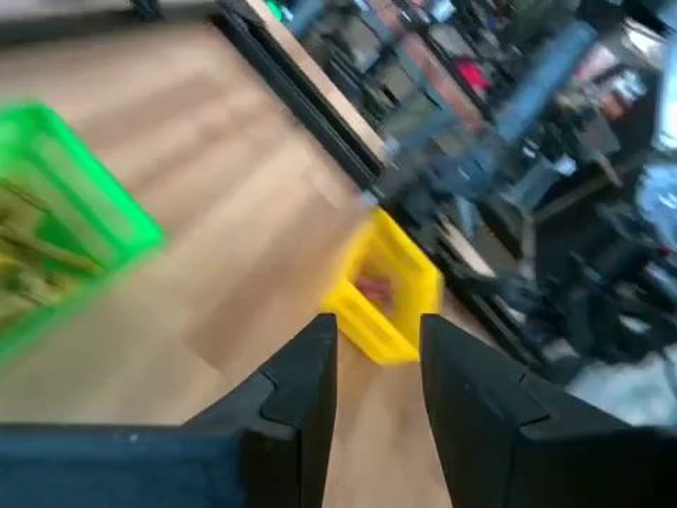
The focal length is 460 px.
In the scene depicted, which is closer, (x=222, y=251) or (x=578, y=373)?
(x=222, y=251)

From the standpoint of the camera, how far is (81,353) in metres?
0.273

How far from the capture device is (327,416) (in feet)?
0.266

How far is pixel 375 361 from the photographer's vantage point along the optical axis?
0.469 metres

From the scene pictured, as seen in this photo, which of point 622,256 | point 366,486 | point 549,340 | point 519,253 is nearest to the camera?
point 366,486

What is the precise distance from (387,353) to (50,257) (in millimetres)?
297

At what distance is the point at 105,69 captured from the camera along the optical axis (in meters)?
0.405

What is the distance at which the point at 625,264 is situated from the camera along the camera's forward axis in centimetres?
49.2

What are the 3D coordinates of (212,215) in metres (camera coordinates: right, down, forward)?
(-0.113, -0.035, 0.411)

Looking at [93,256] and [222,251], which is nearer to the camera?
[93,256]

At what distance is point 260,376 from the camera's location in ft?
0.235

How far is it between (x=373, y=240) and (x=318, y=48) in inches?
92.94

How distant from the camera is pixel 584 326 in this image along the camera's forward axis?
1.723ft

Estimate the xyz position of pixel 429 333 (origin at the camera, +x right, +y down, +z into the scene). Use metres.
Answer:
(0.019, 0.016, 0.093)

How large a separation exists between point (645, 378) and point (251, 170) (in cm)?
252.7

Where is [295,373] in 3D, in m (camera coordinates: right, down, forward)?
(-0.007, 0.019, 0.073)

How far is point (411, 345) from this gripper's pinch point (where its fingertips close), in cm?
33.0

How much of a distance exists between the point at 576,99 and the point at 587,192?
2.639 metres

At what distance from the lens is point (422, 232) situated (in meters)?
0.659

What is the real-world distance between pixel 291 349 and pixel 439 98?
5.384 ft

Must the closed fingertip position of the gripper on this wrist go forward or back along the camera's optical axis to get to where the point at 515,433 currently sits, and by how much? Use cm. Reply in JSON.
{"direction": "back", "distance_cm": 5.0}

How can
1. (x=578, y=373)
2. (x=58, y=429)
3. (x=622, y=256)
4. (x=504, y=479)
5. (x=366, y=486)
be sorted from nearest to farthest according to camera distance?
(x=58, y=429)
(x=504, y=479)
(x=366, y=486)
(x=622, y=256)
(x=578, y=373)

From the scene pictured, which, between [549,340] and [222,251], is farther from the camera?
[549,340]

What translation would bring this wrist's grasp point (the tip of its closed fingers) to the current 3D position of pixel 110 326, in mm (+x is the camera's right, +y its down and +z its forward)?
(-158, 27, 184)

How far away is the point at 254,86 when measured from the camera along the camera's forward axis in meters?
0.577

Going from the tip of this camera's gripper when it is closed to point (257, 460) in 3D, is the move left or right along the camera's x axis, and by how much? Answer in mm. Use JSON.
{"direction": "left", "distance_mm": 17}

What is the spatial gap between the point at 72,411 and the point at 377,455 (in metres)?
0.254
